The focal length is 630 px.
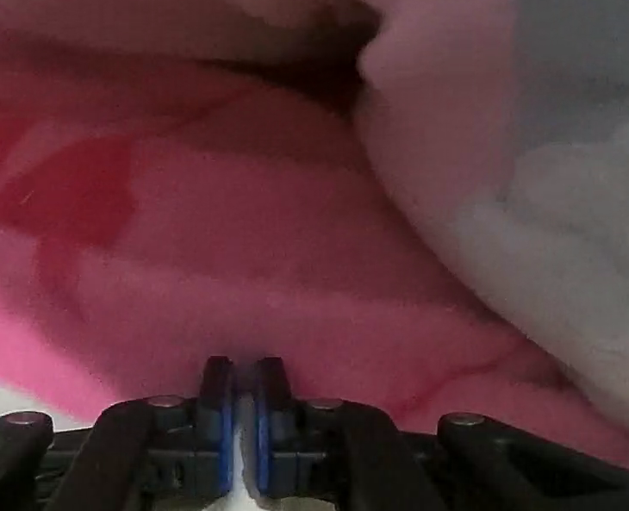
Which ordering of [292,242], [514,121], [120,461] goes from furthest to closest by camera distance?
[292,242]
[514,121]
[120,461]

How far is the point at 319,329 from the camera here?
0.135 m

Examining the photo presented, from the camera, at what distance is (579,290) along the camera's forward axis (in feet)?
0.364

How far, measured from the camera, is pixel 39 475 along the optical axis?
79 mm

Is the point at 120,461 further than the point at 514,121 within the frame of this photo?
No

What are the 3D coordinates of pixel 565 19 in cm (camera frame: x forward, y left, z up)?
(7.3, -3.2, 2.9)

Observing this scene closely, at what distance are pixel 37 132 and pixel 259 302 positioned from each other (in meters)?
0.075

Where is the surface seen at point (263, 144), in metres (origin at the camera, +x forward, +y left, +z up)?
(0.165, 0.013, 0.029)

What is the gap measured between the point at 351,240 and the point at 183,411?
6.7cm

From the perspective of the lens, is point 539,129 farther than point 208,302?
No

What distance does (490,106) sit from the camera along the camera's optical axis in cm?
10.0

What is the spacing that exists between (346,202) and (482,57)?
0.232 ft

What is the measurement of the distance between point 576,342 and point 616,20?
0.069 m

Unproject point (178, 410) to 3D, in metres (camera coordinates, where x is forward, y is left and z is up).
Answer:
(0.097, 0.021, -0.024)

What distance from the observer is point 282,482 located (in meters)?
0.092

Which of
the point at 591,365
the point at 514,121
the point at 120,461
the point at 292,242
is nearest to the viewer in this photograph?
the point at 120,461

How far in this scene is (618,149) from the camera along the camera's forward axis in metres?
0.083

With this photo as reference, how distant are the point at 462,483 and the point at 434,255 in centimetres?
7.6

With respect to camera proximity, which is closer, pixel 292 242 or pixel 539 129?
pixel 539 129

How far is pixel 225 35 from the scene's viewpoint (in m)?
0.155

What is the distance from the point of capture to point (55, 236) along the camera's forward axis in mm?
135

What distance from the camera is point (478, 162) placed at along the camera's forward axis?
0.370 feet

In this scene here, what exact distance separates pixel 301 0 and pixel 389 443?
9.3 cm
